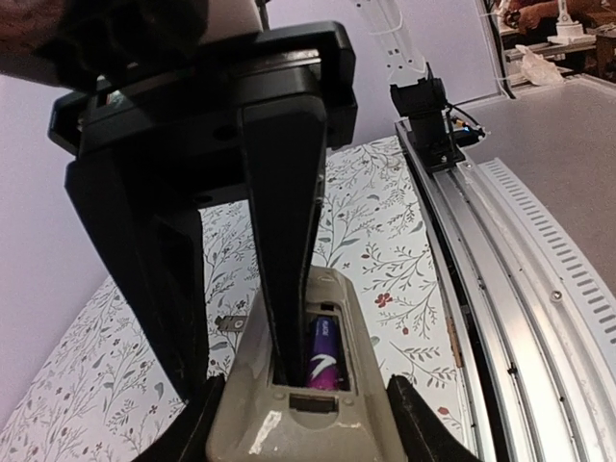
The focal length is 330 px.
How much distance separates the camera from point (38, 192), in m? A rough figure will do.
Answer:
Point (38, 192) sits about 0.57 meters away.
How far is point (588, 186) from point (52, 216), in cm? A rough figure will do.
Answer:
Somewhere around 98 centimeters.
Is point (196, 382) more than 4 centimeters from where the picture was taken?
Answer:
Yes.
